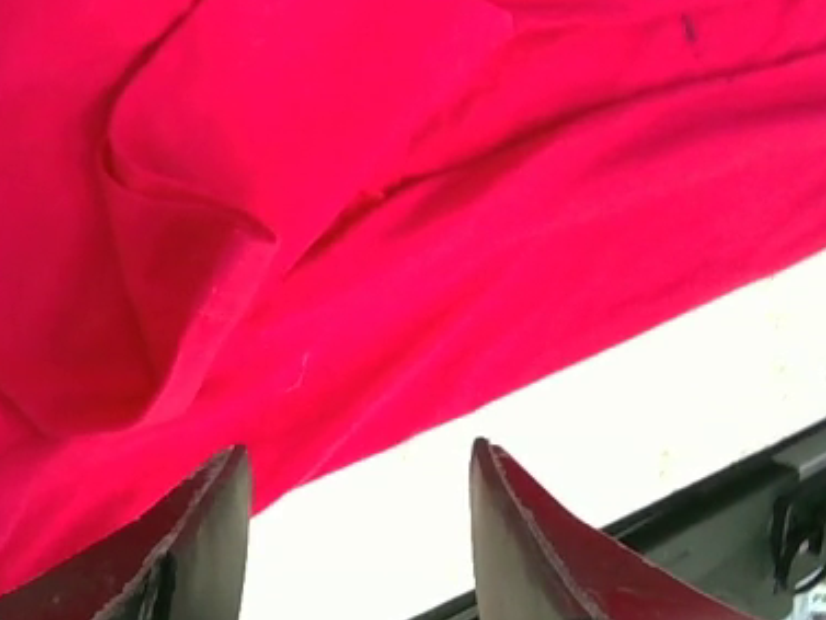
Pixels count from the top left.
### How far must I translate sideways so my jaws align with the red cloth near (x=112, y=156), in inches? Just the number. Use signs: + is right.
-2.7

